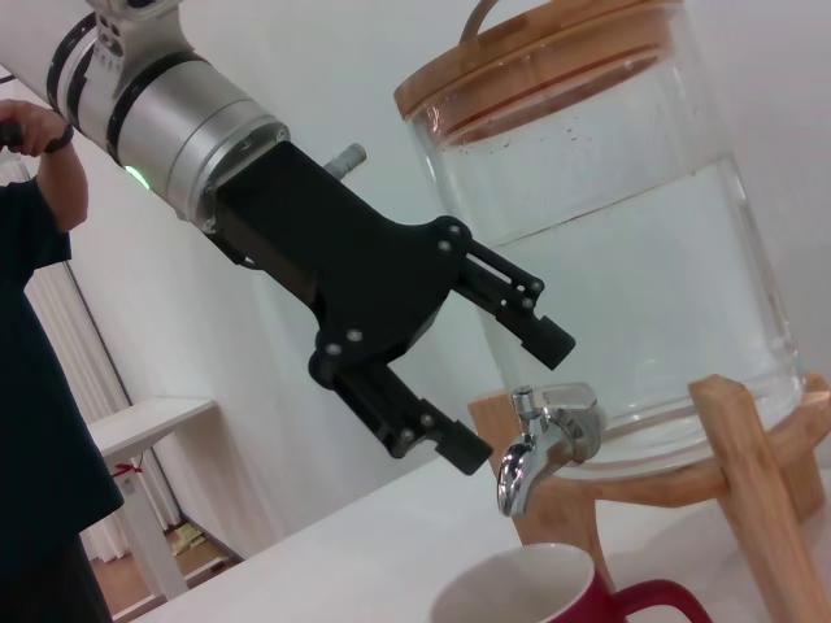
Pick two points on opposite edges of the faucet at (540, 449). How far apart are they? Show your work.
True size ≈ 4.2 cm
Edge pixels: (510, 444), (592, 458)
Size in pixels = √((592 − 510)² + (458 − 444)²) = 83 px
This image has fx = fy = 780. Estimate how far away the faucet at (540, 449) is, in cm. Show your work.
Depth = focal length × true size / size in pixels = 780 × 4.2 / 83 = 39.5 cm
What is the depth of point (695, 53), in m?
0.381
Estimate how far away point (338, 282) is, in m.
0.285
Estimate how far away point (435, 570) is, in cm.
62.6
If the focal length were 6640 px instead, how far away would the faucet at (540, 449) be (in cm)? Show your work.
Depth = focal length × true size / size in pixels = 6640 × 4.2 / 83 = 336.0 cm
